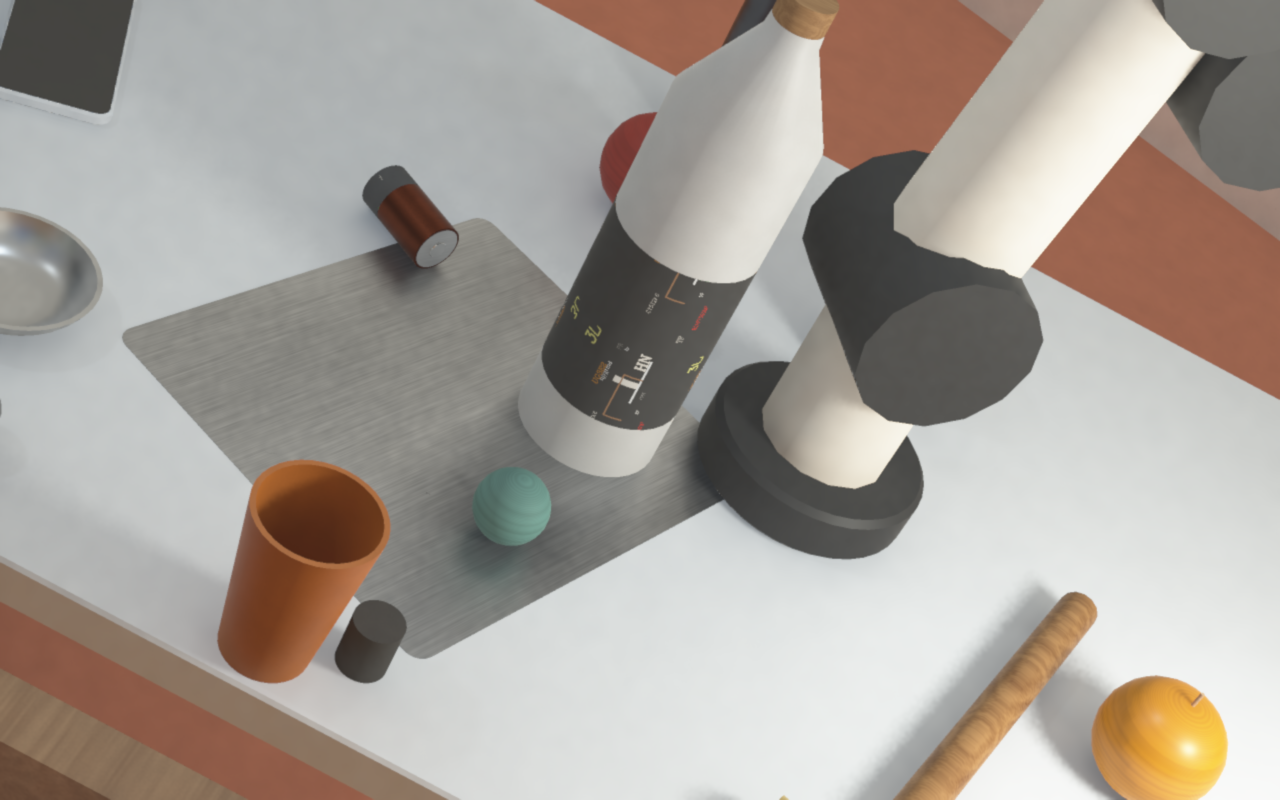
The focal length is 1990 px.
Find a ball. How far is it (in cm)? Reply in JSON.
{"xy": [511, 506], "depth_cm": 105.8}
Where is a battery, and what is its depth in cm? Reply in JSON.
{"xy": [410, 216], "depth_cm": 121.9}
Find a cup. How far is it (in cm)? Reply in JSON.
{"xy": [287, 586], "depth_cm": 90.1}
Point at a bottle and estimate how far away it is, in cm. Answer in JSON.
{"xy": [681, 244], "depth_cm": 104.9}
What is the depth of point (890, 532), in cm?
118.8
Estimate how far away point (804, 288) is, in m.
1.39
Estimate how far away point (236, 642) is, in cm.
94.2
